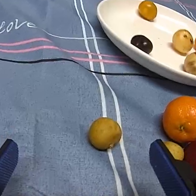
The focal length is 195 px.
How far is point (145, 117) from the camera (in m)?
0.191
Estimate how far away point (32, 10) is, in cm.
31.9
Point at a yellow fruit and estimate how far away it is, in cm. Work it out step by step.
Pixel: (104, 133)
Opposite edges: (96, 149), (112, 119)
Span in the image = √((112 − 96)² + (149 − 119)²) = 34 px
Actual span ≈ 2.8 cm
Depth = focal length × actual span ÷ span in the image = 195 × 2.8 ÷ 34 = 16.1 cm
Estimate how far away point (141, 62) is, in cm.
22.6
